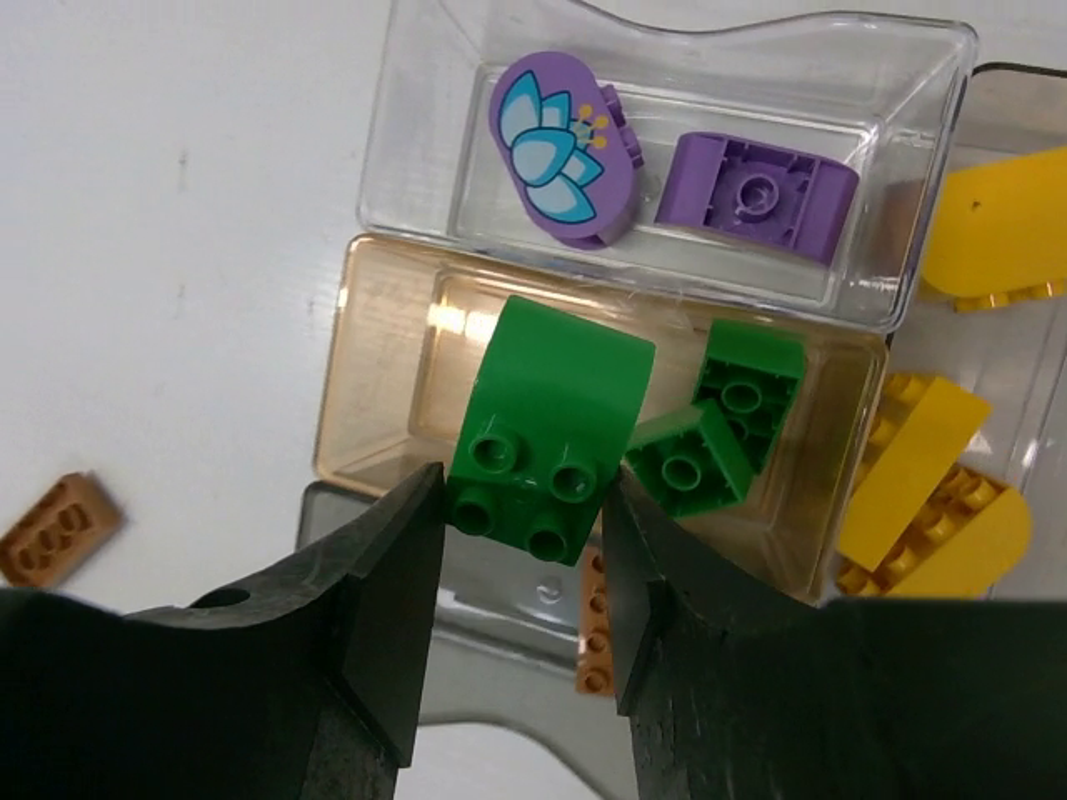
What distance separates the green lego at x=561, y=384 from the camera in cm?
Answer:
Approx. 12.5 centimetres
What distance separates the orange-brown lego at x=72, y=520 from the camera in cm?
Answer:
Approx. 29.9 centimetres
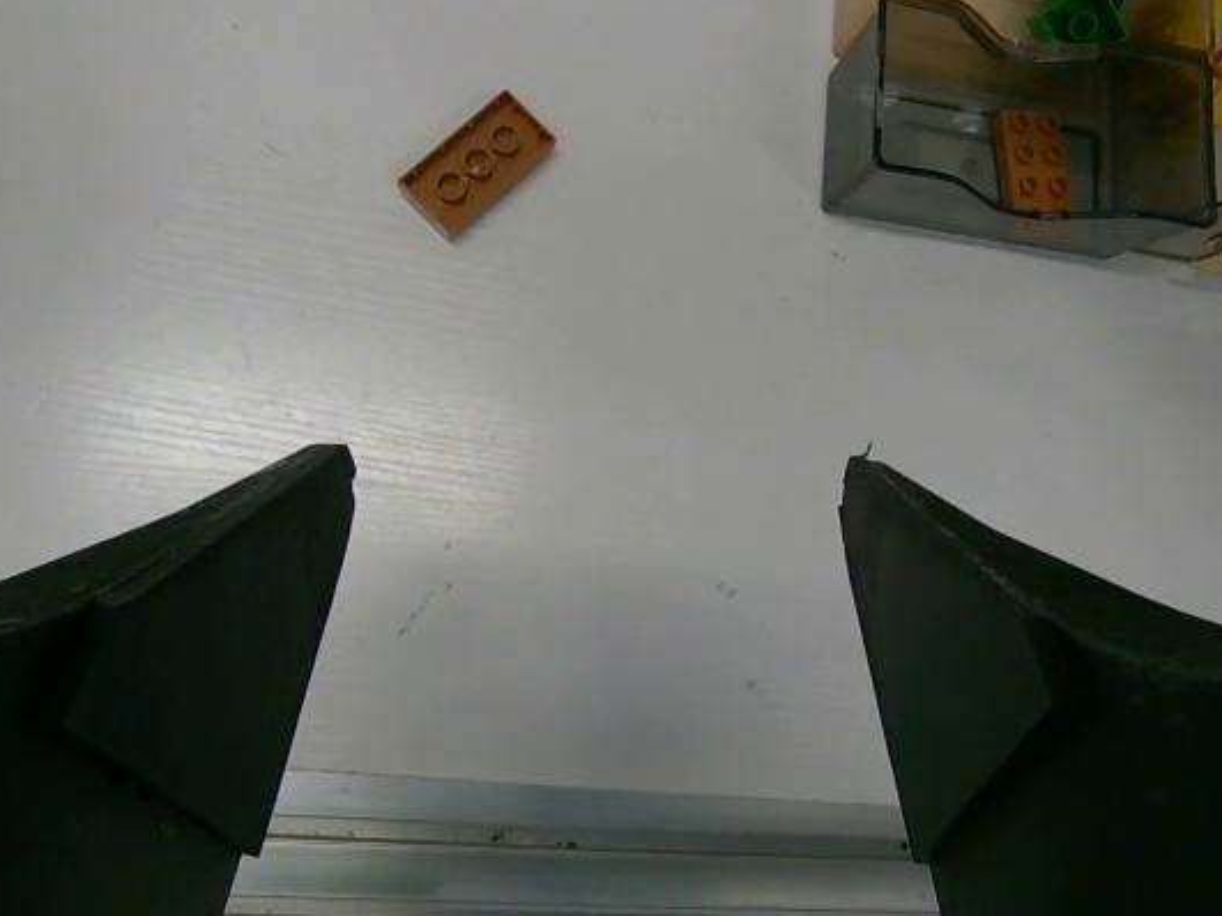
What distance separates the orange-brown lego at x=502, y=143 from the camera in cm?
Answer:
Approx. 39.1 centimetres
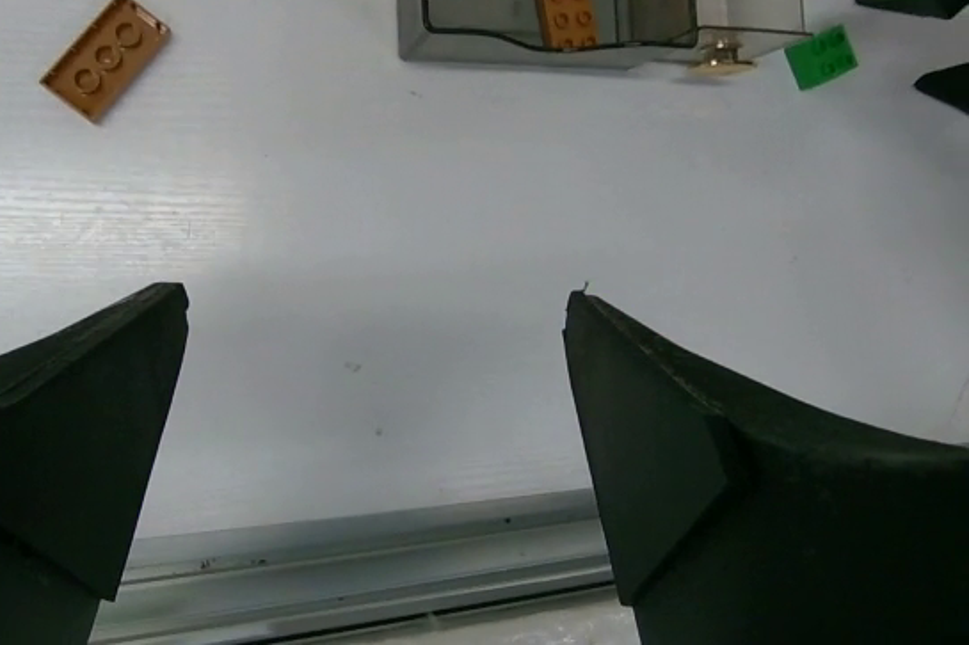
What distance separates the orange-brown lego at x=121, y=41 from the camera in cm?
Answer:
Approx. 35.8 centimetres
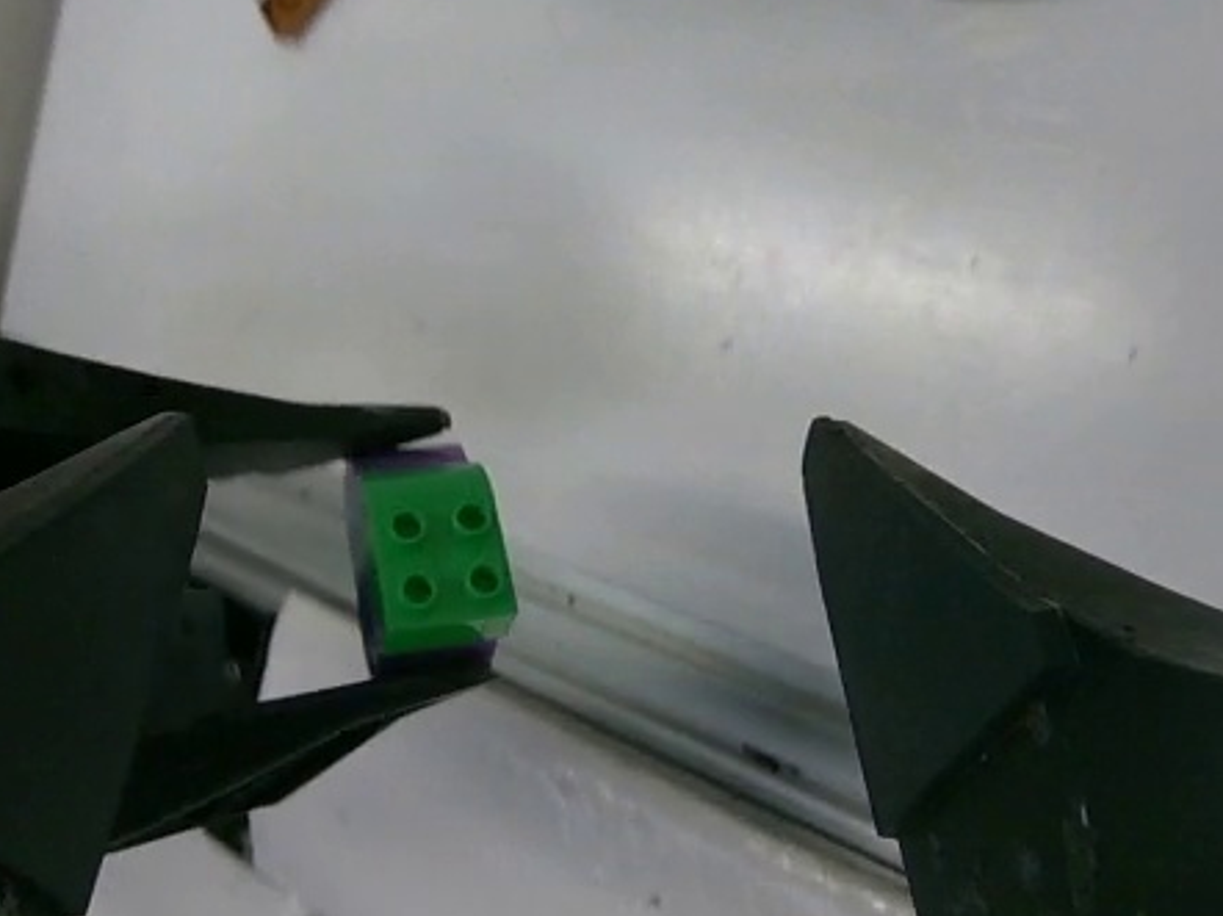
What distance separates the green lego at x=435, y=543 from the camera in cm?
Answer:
Approx. 26.4 centimetres
